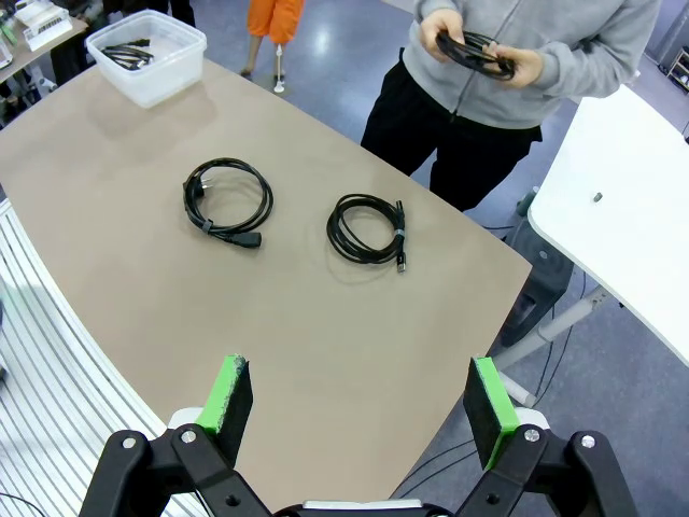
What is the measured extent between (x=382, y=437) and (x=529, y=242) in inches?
41.88

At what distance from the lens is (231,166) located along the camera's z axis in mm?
661

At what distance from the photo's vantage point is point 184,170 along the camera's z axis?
67.4 cm

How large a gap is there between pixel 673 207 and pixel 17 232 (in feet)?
5.407

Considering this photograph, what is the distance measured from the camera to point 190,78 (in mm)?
772

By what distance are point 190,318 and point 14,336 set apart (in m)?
0.334

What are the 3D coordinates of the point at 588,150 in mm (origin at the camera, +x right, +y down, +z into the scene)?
(675, -324, 903)

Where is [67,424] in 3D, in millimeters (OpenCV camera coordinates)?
(-407, 231, 434)

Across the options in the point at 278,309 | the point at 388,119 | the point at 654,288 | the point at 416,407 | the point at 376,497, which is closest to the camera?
the point at 376,497

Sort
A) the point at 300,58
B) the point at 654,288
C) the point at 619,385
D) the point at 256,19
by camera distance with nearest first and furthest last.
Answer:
the point at 654,288
the point at 619,385
the point at 256,19
the point at 300,58

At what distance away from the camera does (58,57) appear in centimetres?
166.0

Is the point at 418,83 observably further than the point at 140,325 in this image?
Yes

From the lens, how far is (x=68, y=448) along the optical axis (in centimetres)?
41.8

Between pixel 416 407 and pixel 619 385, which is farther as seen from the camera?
pixel 619 385

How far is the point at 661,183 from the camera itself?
2.969 ft

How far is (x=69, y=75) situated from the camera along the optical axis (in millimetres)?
1805

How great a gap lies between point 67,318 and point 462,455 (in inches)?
55.20

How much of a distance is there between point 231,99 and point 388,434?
29.01 inches

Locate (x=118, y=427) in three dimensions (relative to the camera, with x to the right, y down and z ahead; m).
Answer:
(-0.316, 0.223, 0.449)

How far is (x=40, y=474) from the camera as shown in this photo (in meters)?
0.385

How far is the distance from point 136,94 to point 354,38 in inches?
95.90

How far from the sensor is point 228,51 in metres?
2.425

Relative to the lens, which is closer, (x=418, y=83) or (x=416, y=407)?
(x=416, y=407)
